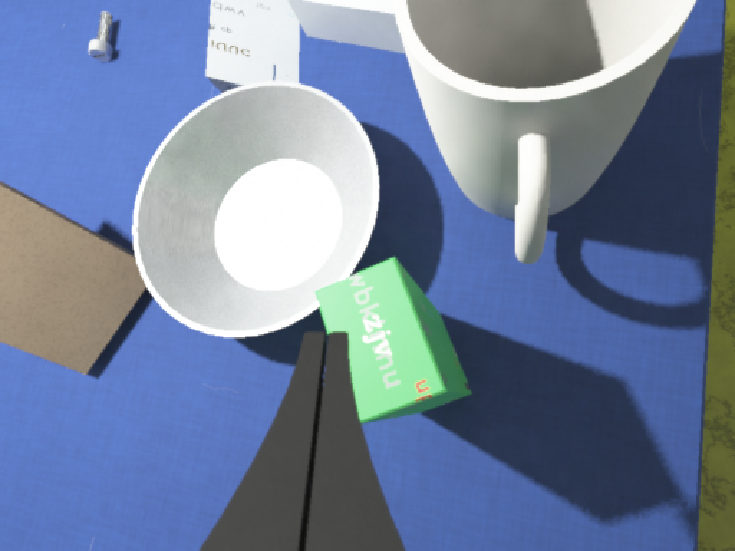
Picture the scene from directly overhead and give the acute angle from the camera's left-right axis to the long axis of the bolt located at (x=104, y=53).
88°
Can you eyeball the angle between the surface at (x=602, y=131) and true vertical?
1°
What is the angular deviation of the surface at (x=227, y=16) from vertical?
50°
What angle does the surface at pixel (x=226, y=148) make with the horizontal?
48°
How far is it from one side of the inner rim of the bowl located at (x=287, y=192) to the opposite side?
13.7 cm
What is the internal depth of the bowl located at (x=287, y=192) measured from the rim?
3.4 cm
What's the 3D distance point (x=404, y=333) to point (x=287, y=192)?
16.9 cm
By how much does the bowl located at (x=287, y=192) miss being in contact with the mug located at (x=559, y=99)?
3.1 cm
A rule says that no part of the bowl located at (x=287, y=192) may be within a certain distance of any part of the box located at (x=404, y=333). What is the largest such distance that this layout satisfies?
2.2 cm
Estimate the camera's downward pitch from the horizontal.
70°
